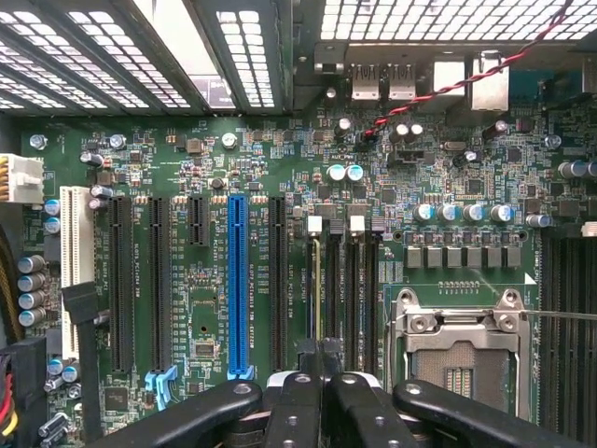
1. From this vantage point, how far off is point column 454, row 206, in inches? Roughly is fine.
about 8 in
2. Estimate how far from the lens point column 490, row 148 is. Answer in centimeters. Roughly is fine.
about 19 cm
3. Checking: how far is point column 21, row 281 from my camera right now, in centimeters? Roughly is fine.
about 18 cm
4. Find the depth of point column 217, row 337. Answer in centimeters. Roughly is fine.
about 19 cm
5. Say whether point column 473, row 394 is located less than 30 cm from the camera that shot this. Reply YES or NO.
YES
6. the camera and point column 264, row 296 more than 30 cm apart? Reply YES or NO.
NO
